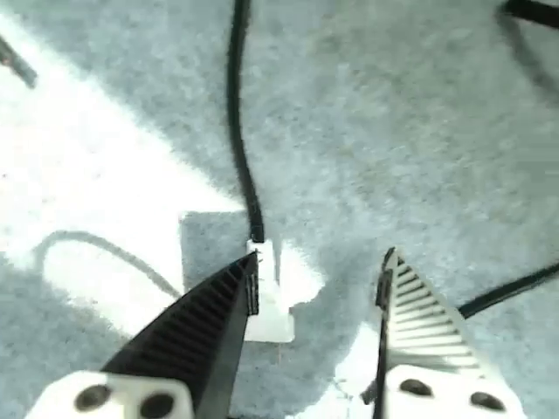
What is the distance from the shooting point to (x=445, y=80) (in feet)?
0.414

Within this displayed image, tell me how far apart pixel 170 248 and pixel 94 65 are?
0.066m

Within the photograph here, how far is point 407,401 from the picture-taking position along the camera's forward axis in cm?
6.9

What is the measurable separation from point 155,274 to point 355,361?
0.093 meters

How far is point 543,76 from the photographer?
0.126m

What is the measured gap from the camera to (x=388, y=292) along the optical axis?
106mm

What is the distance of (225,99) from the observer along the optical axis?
126 millimetres

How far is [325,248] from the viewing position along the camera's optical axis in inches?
5.83

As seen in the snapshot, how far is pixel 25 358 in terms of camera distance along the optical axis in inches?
6.64

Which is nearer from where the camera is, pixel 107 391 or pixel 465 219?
pixel 107 391

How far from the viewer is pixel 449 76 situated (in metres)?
0.126

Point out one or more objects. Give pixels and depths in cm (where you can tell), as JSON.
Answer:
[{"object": "black cord", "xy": [236, 131]}, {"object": "white two-prong plug", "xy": [274, 305], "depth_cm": 15.7}]

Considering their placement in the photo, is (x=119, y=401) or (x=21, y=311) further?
(x=21, y=311)

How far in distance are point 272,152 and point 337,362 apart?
98mm

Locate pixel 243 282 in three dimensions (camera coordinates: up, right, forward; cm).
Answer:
(-2.1, -1.1, 11.6)

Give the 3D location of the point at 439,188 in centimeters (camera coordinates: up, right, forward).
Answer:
(0.7, 5.7, 14.0)

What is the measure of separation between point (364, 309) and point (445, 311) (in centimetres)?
6.7
